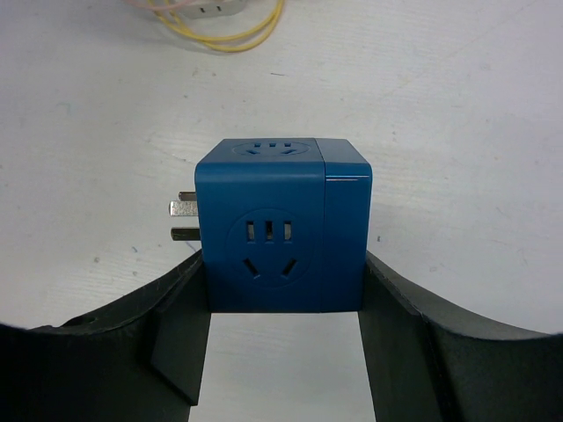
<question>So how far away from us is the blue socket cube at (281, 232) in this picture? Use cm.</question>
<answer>roughly 11.7 cm</answer>
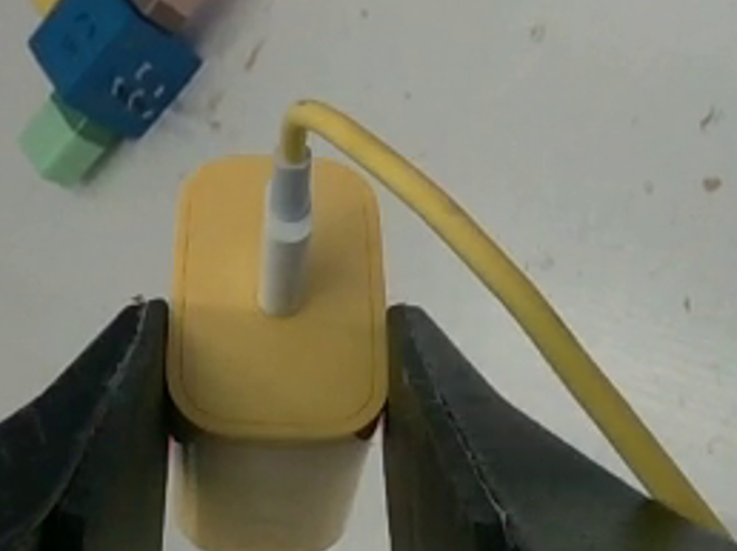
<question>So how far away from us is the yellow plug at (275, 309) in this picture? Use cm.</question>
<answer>roughly 13.9 cm</answer>
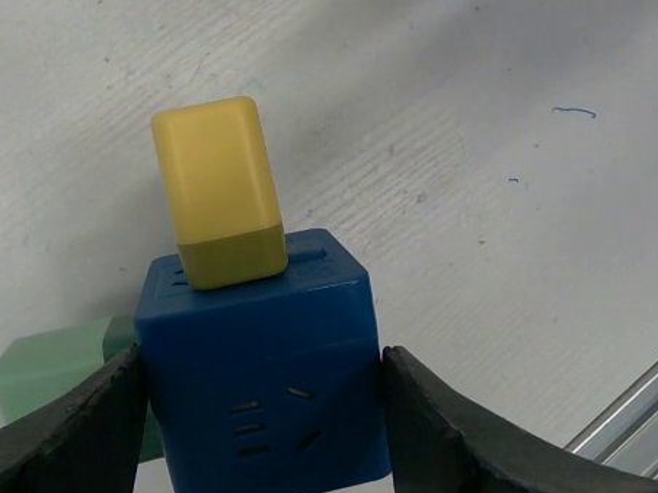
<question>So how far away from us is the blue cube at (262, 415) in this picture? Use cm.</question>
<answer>roughly 13.6 cm</answer>
